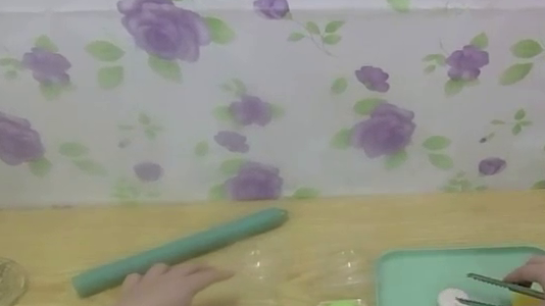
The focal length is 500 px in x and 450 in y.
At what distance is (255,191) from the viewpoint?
71.7 cm

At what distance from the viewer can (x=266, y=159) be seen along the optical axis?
0.68 m

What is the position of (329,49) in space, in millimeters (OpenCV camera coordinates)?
(64, -126, 571)

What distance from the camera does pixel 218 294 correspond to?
22.55 inches

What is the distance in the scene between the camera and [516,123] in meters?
0.60

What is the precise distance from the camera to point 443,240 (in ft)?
2.02

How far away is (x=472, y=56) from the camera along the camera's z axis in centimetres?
55.5

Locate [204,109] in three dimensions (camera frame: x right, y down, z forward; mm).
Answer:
(-77, -56, 638)

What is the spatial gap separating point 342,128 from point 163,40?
0.738 feet

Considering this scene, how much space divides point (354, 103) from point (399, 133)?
0.08 m

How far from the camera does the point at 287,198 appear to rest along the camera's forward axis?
2.352ft

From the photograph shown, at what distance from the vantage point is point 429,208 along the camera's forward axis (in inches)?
26.54

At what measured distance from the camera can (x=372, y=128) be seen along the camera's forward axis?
2.076ft

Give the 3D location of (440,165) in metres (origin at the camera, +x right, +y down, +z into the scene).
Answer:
(0.228, 0.017, 0.661)
